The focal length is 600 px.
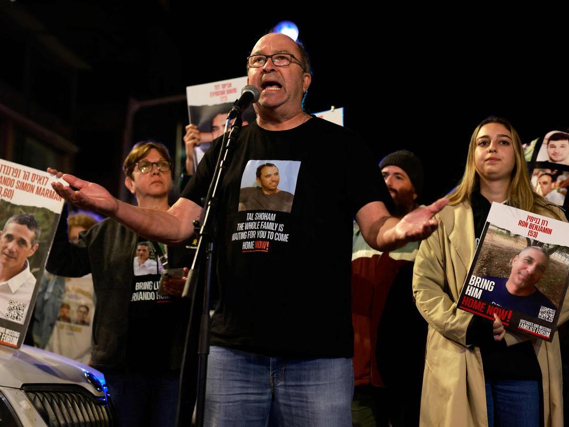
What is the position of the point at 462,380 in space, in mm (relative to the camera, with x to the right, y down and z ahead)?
(806, 759, 2729)

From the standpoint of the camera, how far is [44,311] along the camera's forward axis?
18.2 ft

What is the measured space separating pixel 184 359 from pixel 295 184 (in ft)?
2.39

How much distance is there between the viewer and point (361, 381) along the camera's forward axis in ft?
11.5

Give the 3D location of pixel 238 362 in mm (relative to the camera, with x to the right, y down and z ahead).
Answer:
(-157, 507, 2043)

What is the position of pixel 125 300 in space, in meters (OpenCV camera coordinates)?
(-0.91, 0.50, 3.44)

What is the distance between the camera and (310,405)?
6.50ft

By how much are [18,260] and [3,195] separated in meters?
0.36

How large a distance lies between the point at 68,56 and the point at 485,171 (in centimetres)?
814

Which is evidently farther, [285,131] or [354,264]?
[354,264]

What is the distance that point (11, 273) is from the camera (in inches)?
120

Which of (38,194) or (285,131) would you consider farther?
(38,194)

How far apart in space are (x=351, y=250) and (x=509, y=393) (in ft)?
3.95

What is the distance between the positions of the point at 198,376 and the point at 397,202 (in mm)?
2588

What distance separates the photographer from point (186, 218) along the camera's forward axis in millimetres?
2344

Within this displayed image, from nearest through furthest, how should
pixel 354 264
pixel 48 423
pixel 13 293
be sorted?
1. pixel 48 423
2. pixel 13 293
3. pixel 354 264

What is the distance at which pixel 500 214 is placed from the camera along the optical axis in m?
2.78

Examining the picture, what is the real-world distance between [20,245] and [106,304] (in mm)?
612

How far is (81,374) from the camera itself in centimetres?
291

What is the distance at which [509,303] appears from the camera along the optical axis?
8.97 feet

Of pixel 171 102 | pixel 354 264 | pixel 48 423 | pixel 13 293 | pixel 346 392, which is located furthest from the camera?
pixel 171 102

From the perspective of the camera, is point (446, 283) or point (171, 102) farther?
point (171, 102)

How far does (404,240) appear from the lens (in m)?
1.83
